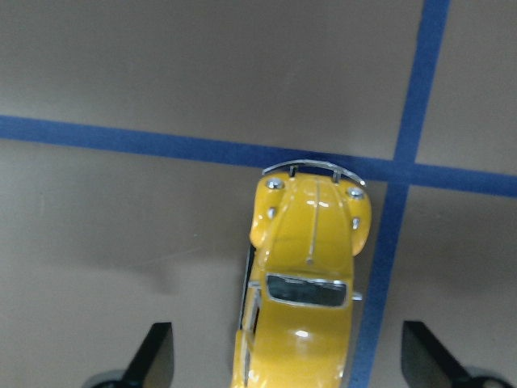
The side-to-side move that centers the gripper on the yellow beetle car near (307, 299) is 0.2 in right.
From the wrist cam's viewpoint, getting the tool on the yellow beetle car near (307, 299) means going up.
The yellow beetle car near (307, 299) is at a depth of 5.5 in.
